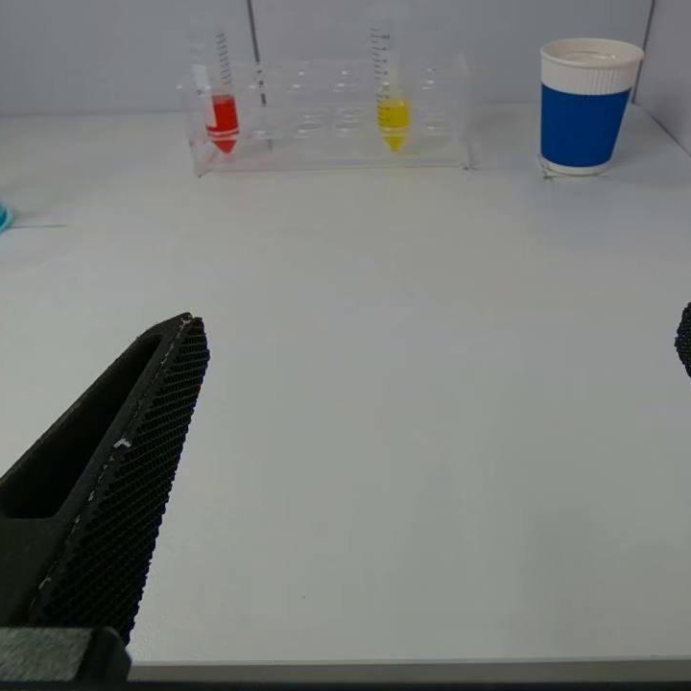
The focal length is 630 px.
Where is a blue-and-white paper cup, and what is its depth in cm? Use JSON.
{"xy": [592, 65], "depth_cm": 44.4}
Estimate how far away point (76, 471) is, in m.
0.090
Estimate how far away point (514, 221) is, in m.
0.451
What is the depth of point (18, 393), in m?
0.318
